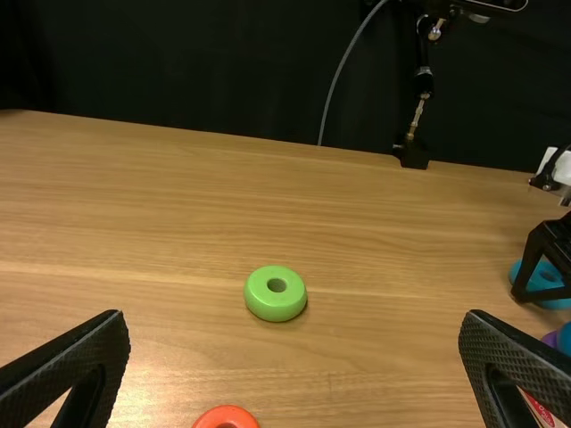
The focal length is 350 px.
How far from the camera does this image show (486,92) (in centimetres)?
66.7

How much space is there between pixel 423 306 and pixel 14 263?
1.184 ft

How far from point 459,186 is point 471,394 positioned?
1.258 ft

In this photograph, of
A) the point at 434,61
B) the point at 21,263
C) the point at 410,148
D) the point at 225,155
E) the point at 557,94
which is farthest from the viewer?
the point at 557,94

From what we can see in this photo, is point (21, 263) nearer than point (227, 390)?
No

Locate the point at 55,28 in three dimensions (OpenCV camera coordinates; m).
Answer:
(-0.372, -0.295, 0.553)

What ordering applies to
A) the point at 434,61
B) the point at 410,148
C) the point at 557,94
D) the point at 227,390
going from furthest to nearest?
the point at 557,94 > the point at 434,61 > the point at 410,148 > the point at 227,390

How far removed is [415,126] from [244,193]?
345mm

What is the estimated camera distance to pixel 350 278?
340mm

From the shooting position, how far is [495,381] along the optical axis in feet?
0.223

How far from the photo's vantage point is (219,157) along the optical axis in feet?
1.707

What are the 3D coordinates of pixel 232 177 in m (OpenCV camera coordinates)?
(-0.076, -0.047, 0.475)

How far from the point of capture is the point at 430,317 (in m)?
0.311

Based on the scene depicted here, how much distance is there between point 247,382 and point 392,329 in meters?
0.130

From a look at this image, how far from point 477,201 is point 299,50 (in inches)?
14.91

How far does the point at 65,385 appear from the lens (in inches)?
2.40

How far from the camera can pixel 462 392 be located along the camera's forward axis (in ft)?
0.830

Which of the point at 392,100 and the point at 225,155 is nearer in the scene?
the point at 225,155

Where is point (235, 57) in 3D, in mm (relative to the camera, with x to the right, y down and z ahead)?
(-91, -263, 590)

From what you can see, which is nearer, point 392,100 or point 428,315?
point 428,315

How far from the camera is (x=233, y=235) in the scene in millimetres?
369

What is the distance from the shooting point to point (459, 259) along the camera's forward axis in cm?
39.2

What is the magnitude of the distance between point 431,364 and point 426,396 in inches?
1.16
